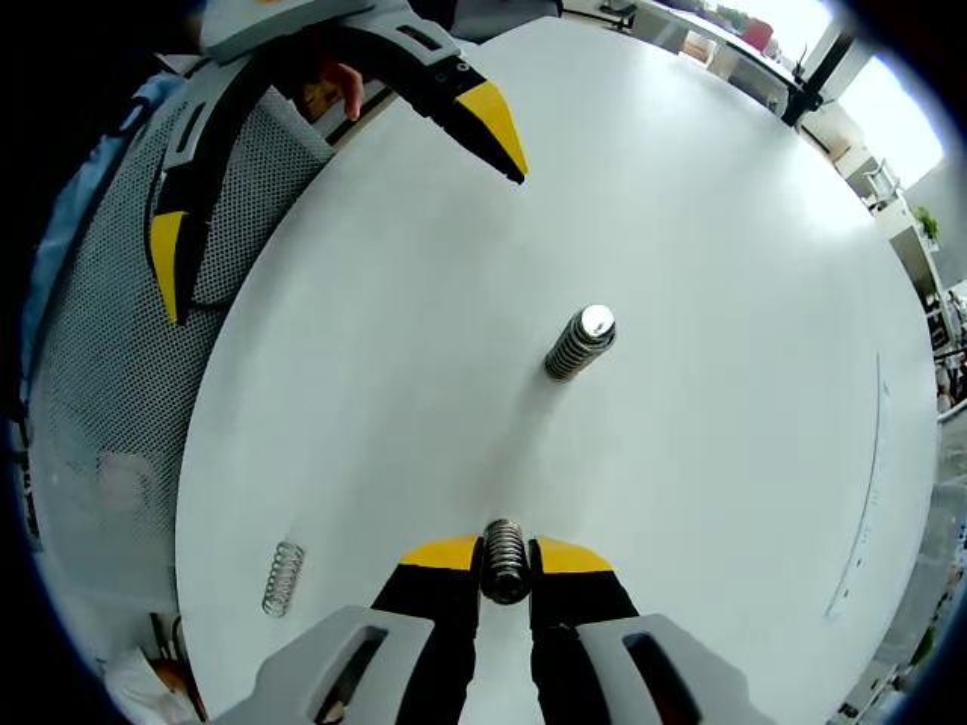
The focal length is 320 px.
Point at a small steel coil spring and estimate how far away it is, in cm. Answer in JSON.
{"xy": [585, 339], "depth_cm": 9.7}
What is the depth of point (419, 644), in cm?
4.7
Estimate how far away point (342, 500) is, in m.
0.140
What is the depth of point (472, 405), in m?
0.149
